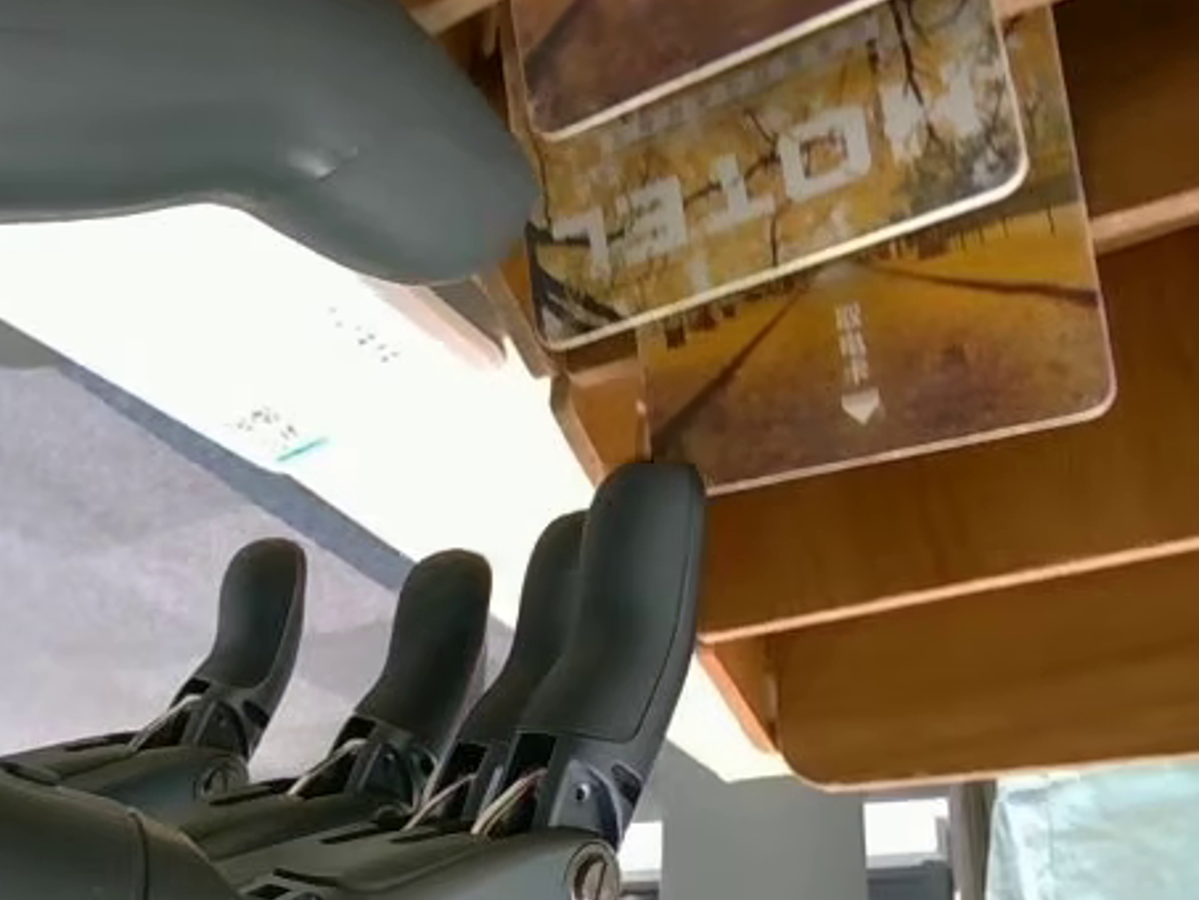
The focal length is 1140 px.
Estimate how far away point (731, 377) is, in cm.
14.8
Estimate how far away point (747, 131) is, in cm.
12.6
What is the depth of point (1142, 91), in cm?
12.9
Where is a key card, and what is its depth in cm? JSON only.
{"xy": [813, 144], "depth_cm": 12.2}
